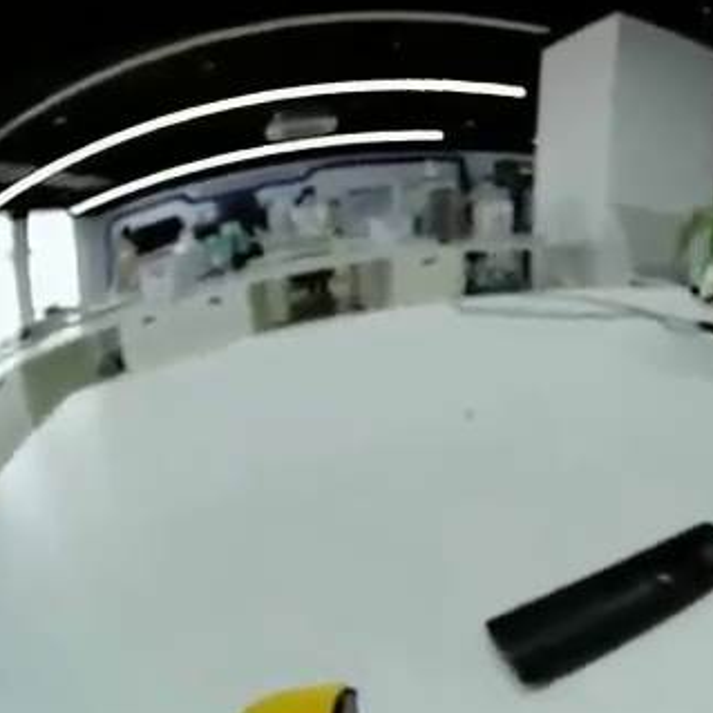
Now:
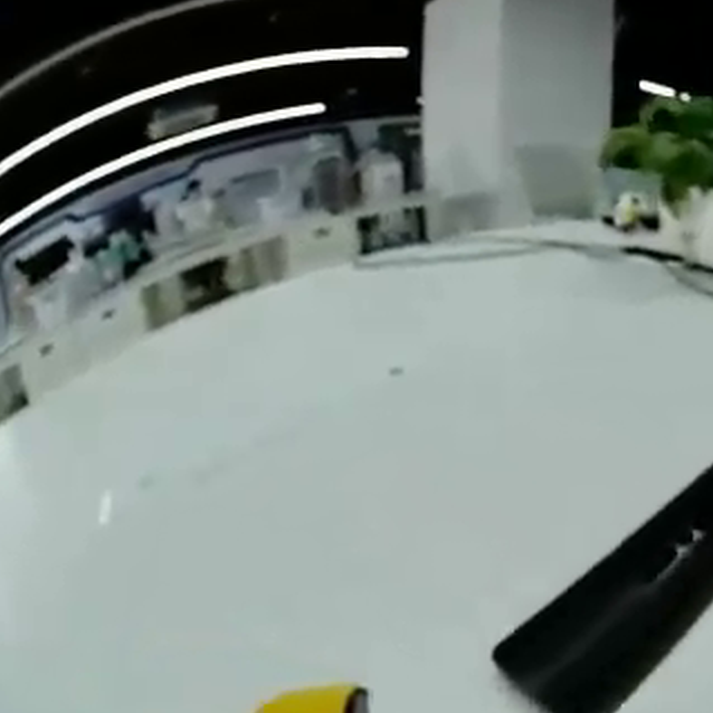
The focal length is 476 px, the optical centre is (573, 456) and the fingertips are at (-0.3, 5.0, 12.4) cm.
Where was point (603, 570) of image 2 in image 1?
[580, 587]
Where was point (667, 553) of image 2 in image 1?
[631, 585]
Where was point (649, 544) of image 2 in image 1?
[620, 576]
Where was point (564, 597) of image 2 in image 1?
[545, 599]
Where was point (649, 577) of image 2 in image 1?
[613, 598]
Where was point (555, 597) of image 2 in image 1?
[539, 597]
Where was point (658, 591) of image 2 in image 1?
[616, 609]
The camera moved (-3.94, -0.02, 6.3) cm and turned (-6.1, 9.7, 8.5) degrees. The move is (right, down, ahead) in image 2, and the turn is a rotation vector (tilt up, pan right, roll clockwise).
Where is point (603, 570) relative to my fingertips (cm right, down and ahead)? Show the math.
Same point in image 1: (580, 587)
Lens distortion: small
With the camera's turn undone = (580, 587) rotated by (6.1, -9.7, -8.5) degrees = (515, 538)
Disparity in x = 515 - 603 = -88 px
Pixels from centre = 515 - 573 = -58 px
Depth = (focal length · move right - pixels from centre · move ahead) / disparity = (476 · (-3.94) - (-58) · 6.3) / (-88) = (-1875.44 - (-365.4)) / (-88) = -1510.04 / (-88) = 17.2 cm
Right of the camera = (x - centre x) · depth / focal length = (603 - 573) · 17.2 / 476 = 1.1 cm
Down from the camera = (y - centre y) · depth / focal length = (570 - 456) · 17.2 / 476 = 4.1 cm
From the fingertips = (right, down, depth) - fingertips = (1.1, 4.1, 17.2) - (-0.3, 5.0, 12.4) = (1.4, -0.9, 4.8) cm
Is that point where the fingertips would close? no
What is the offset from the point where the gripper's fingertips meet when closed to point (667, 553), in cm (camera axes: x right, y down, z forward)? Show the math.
Same point in image 1: (631, 585)
Lens distortion: small
With the camera's turn undone = (631, 585) rotated by (6.1, -9.7, -8.5) degrees = (564, 527)
Disparity in x = 564 - 667 = -103 px
Pixels from centre = 564 - 573 = -9 px
Depth = (focal length · move right - pixels from centre · move ahead) / disparity = (476 · (-3.94) - (-9) · 6.3) / (-103) = (-1875.44 - (-56.7)) / (-103) = -1818.74 / (-103) = 17.7 cm
Right of the camera = (x - centre x) · depth / focal length = (667 - 573) · 17.7 / 476 = 3.5 cm
Down from the camera = (y - centre y) · depth / focal length = (553 - 456) · 17.7 / 476 = 3.6 cm
From the fingertips = (right, down, depth) - fingertips = (3.5, 3.6, 17.7) - (-0.3, 5.0, 12.4) = (3.8, -1.4, 5.3) cm
Is that point where the fingertips would close? no
